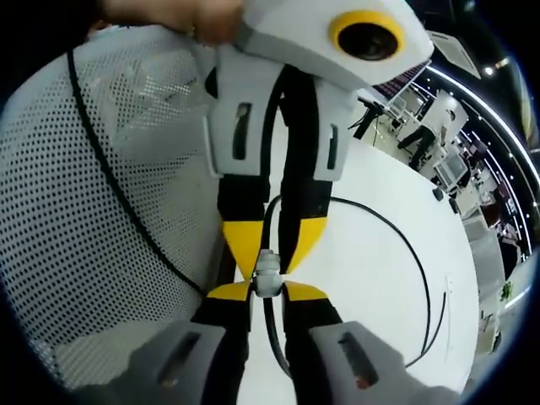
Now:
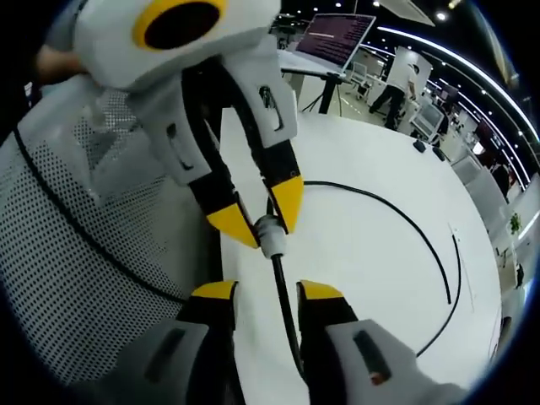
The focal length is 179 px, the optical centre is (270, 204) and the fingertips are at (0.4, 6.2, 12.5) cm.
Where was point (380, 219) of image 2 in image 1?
[390, 250]
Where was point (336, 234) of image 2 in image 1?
[349, 252]
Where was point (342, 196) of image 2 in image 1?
[361, 220]
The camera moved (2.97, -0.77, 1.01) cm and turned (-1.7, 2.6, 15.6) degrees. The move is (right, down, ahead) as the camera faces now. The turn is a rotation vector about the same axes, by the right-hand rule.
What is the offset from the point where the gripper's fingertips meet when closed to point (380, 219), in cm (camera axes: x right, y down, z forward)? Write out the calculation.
Same point in image 1: (390, 250)
Lens distortion: too large to triangulate
Depth by eye: about 27.5 cm
Right of the camera: about 19.7 cm
Down from the camera: about 2.7 cm
From the fingertips = (right, down, depth) - fingertips = (19.7, 2.7, 27.5) - (0.4, 6.2, 12.5) = (19.3, -3.5, 15.0) cm
Between the fingers? no
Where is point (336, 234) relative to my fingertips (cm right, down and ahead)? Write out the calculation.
Same point in image 1: (349, 252)
Lens distortion: too large to triangulate
Depth by eye: about 24.5 cm
Right of the camera: about 9.6 cm
Down from the camera: about 4.3 cm
From the fingertips = (right, down, depth) - fingertips = (9.6, 4.3, 24.5) - (0.4, 6.2, 12.5) = (9.2, -1.9, 12.0) cm
Between the fingers? no
